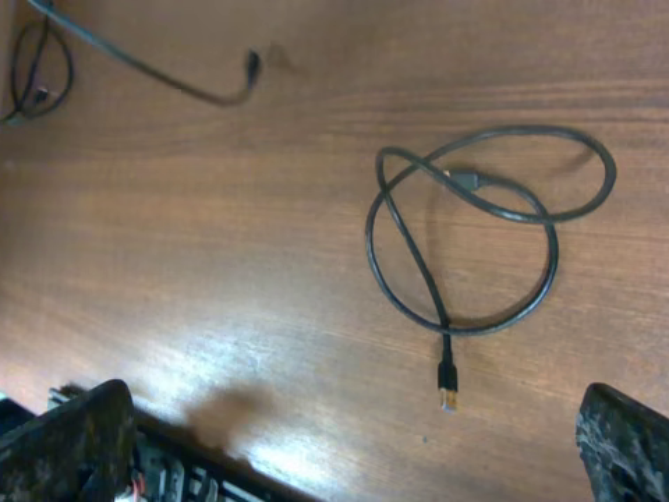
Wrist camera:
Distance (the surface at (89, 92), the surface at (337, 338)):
22.1 inches
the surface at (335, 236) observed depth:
15.8 inches
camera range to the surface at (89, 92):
26.9 inches
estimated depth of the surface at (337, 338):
15.4 inches
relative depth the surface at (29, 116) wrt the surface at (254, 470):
14.3 inches
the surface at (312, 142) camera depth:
16.8 inches
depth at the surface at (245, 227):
18.4 inches
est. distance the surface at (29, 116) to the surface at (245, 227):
23.0 inches
